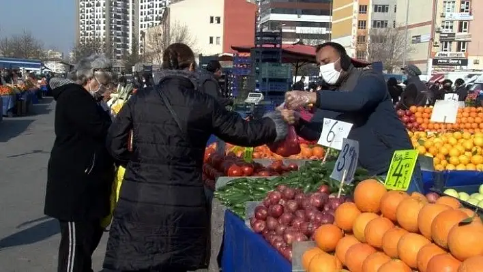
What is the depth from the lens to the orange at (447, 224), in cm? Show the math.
Opposite edges: (459, 209), (436, 244)
Real span across the view ≈ 16.1 cm
Span in the image = √((459 − 436)² + (244 − 209)²) = 42 px
Focal length ≈ 560 px
Depth = focal length × real span / span in the image = 560 × 16.1 / 42 = 214.7 cm
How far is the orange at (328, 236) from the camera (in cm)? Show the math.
Opposite edges: (313, 236), (343, 236)
Real span across the view ≈ 14.2 cm
Span in the image = 343 − 313 = 30 px
Depth = focal length × real span / span in the image = 560 × 14.2 / 30 = 265.1 cm
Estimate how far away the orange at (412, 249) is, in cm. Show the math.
Opposite edges: (419, 234), (404, 262)
Real span across the view ≈ 12.6 cm
Span in the image = √((419 − 404)² + (262 − 234)²) = 32 px
Depth = focal length × real span / span in the image = 560 × 12.6 / 32 = 220.5 cm
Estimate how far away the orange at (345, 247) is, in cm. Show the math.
Opposite edges: (353, 236), (337, 258)
Real span across the view ≈ 12.7 cm
Span in the image = √((353 − 337)² + (258 − 236)²) = 27 px
Depth = focal length × real span / span in the image = 560 × 12.7 / 27 = 263.4 cm
